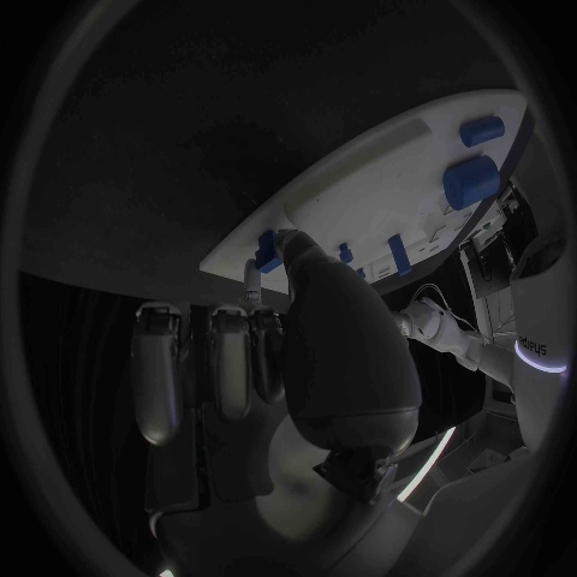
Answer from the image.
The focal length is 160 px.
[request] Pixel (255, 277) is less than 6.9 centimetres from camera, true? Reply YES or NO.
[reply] NO
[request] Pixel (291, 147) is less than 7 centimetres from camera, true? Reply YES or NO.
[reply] NO
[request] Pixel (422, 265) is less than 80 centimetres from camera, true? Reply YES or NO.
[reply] YES
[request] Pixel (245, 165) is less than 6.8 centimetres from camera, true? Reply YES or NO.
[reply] NO
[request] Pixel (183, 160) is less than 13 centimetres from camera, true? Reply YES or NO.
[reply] YES
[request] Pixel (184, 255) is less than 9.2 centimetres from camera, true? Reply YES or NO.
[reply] NO
